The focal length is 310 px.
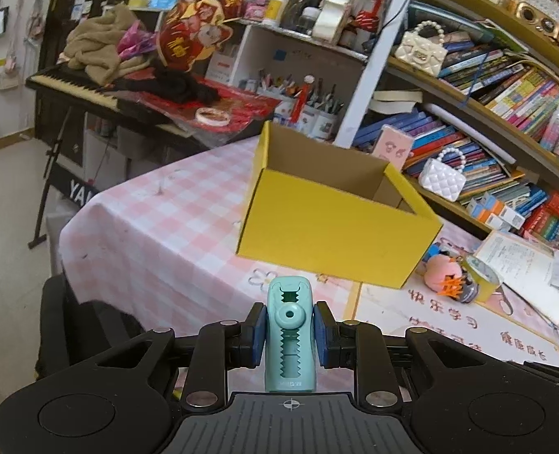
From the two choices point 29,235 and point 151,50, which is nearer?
point 151,50

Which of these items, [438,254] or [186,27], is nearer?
[438,254]

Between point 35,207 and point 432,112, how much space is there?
1873 millimetres

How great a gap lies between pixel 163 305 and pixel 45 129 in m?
2.359

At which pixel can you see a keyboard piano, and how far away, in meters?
(86, 91), 0.737 meters

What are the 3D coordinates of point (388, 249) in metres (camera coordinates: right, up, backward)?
(0.140, -0.029, -0.377)

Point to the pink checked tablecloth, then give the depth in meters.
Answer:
(160, 231), 0.367 meters

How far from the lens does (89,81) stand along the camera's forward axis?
0.786 meters

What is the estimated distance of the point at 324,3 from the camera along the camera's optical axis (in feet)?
1.995

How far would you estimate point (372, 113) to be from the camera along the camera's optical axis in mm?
830

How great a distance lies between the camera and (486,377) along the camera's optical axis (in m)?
0.057

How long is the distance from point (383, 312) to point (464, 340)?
0.144 meters

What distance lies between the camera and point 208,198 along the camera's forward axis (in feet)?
1.523

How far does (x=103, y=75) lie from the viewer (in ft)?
2.560

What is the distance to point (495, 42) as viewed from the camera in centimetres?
57.6

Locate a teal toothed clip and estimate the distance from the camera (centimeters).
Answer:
[290,338], 11.5 centimeters

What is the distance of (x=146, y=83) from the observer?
73.9cm

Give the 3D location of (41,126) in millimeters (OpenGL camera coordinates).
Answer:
(-1908, 808, -1809)

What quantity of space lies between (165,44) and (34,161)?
159.3 cm

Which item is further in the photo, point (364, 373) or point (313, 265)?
point (313, 265)

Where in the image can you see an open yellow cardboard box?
(333, 223)
